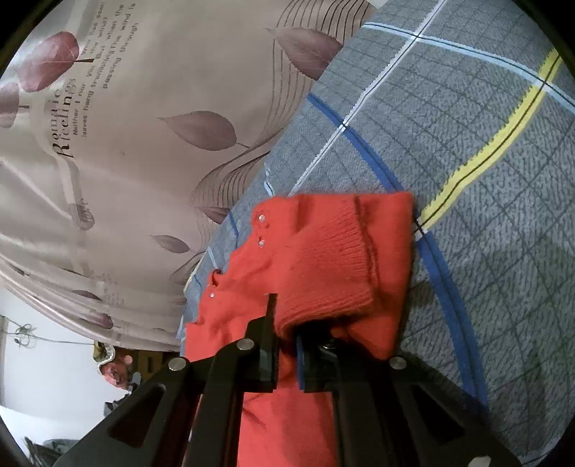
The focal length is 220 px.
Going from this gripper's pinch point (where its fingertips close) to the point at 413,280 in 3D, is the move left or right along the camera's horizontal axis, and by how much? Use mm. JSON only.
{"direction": "right", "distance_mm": 50}

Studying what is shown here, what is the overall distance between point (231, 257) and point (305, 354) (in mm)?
208

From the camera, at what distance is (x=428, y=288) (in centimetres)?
7.1

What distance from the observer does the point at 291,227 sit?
0.481 feet

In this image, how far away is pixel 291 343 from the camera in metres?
0.090

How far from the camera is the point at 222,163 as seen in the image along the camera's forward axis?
10.73 inches

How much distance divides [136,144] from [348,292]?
0.289m

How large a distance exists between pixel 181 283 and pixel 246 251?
40.9 cm

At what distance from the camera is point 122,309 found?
618 mm

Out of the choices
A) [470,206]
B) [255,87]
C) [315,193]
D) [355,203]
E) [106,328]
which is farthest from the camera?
[106,328]

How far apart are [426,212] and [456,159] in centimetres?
2.9

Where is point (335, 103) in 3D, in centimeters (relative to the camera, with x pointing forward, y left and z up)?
(15.9, -4.2, 12.1)

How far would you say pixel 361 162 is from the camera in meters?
0.127

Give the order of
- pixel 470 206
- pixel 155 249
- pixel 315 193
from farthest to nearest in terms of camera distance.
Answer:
pixel 155 249 > pixel 315 193 > pixel 470 206

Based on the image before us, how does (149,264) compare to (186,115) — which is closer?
(186,115)

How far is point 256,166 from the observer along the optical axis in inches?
11.25

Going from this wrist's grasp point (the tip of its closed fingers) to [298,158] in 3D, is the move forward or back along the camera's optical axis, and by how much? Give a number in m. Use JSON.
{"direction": "forward", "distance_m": 0.069}

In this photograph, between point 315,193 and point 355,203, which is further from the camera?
point 315,193

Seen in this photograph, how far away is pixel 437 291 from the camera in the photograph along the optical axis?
68 millimetres

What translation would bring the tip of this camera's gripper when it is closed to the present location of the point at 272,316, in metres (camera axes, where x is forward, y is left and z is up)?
(-0.035, 0.008, 0.005)

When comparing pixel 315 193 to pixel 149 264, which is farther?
pixel 149 264

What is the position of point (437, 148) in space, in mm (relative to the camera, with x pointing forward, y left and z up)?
(78, -70, 44)

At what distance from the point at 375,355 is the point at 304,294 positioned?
0.038 metres

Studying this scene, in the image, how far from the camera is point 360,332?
7.7cm

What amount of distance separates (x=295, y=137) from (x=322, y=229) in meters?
0.148

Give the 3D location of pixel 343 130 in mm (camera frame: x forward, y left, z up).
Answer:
(149, -43, 86)

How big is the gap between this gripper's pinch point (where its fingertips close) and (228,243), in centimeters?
22.5
